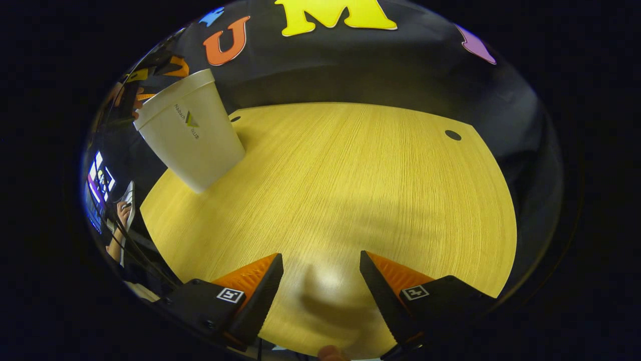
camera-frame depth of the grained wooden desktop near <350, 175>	28cm
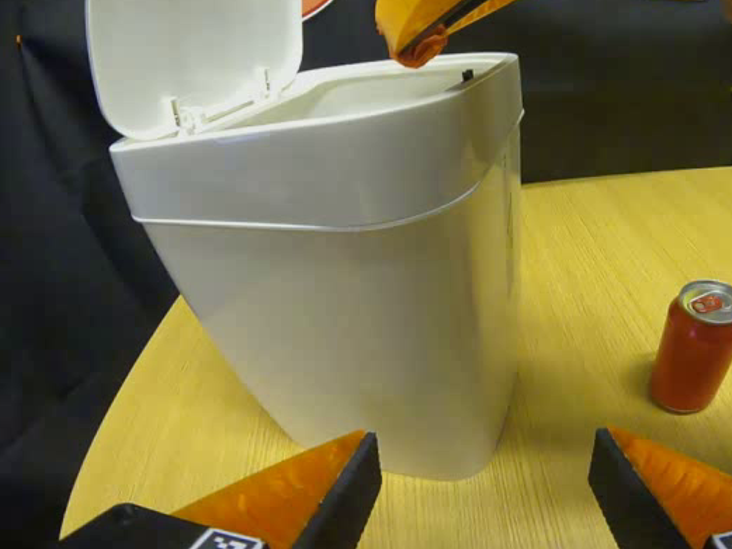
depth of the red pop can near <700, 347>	23cm
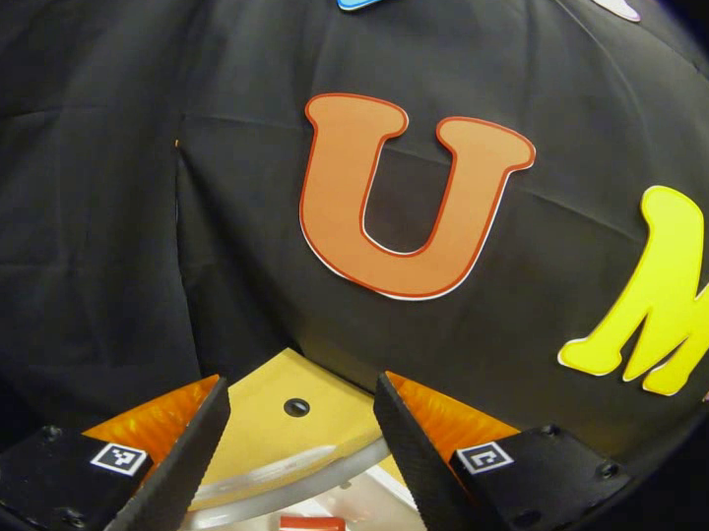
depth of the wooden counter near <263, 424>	50cm
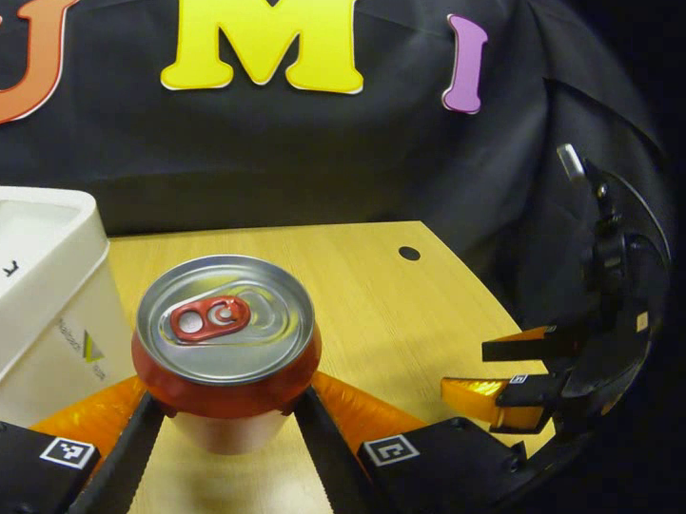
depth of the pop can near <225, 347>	9cm
